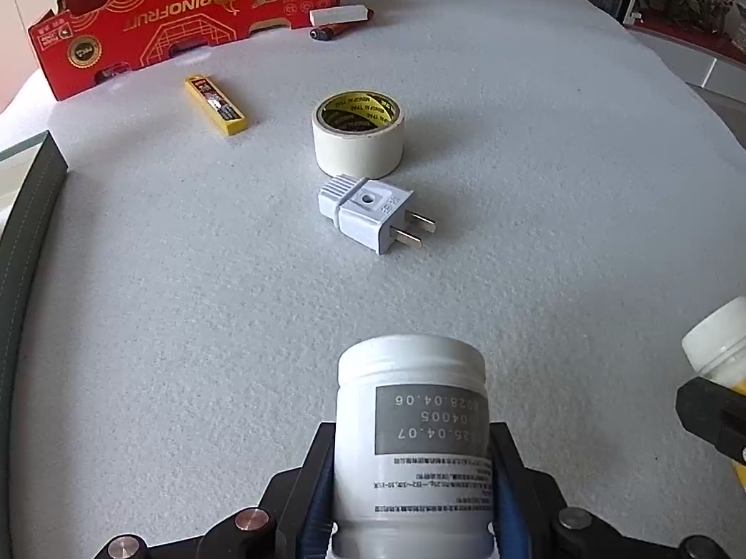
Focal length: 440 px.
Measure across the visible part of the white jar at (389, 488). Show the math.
Physical size ≈ 3.5 cm
Endpoints: (334, 488), (491, 490)
Apparent size = √((491 - 334)² + (490 - 488)²) = 157 px
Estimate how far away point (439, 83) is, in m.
0.28
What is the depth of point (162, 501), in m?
0.14
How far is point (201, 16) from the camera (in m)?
0.28
